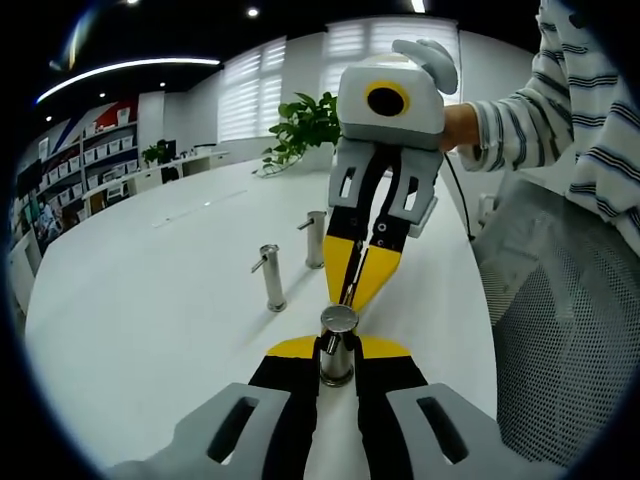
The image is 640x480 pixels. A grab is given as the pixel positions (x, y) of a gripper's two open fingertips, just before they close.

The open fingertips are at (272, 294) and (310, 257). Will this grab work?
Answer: No

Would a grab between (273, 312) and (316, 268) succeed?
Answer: No

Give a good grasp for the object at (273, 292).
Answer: [[245, 271], [303, 284]]

